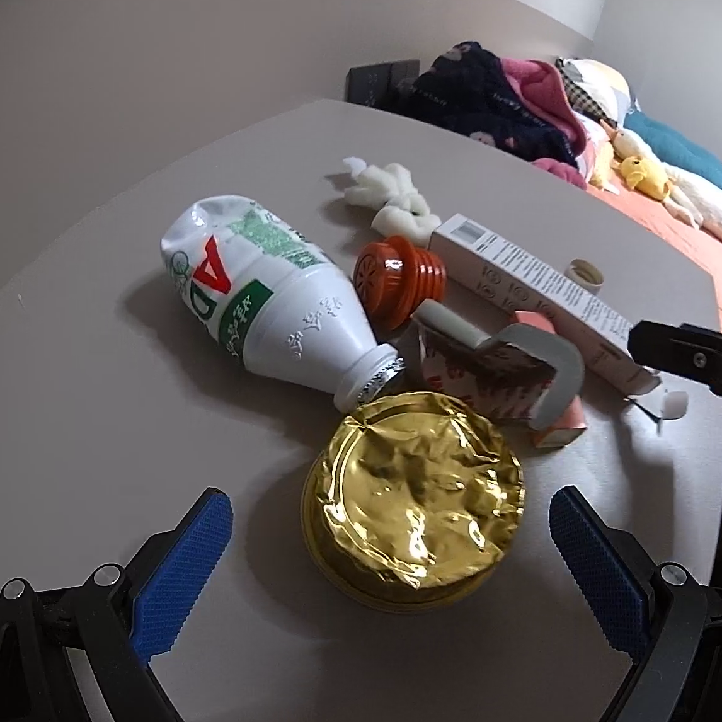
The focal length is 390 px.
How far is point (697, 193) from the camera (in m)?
0.97
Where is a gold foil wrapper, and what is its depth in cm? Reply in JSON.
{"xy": [414, 496], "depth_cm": 11.6}
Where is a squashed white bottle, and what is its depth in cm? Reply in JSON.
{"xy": [266, 293], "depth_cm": 14.0}
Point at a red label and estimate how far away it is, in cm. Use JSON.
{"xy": [210, 274], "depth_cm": 15.1}
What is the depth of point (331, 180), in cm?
26.1
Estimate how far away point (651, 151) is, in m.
1.05
